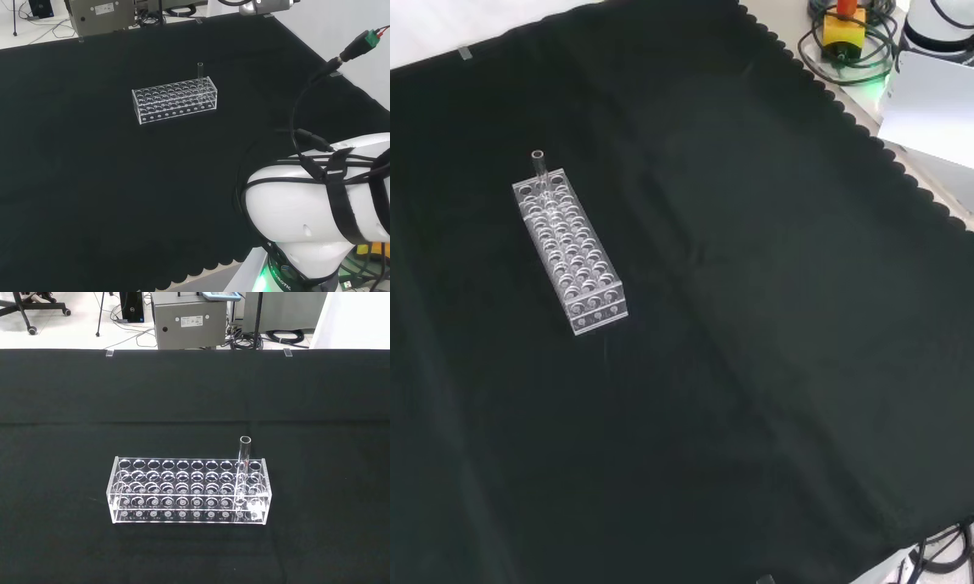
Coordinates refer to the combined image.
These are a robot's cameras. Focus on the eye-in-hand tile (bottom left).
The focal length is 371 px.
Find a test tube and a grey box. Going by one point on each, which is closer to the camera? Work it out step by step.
Test tube: at (244, 459), depth ≈ 56.1 cm
Grey box: at (188, 320), depth ≈ 210.5 cm
Compare the depths: 56.1 < 210.5
Answer: test tube
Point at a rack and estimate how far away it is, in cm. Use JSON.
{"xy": [188, 491], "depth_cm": 60.0}
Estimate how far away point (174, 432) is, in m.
0.78
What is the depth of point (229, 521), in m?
0.61
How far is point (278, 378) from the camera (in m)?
0.95
